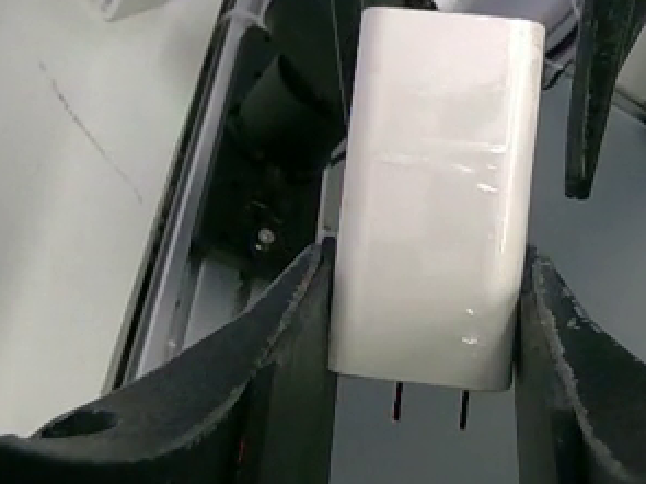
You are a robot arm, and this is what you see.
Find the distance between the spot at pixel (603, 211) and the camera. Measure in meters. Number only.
0.745
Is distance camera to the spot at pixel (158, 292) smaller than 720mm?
yes
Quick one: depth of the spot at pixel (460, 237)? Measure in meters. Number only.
0.135
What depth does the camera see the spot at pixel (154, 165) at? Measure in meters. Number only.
0.506
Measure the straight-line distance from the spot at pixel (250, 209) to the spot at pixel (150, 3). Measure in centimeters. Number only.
16.6
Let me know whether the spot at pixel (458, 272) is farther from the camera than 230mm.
no
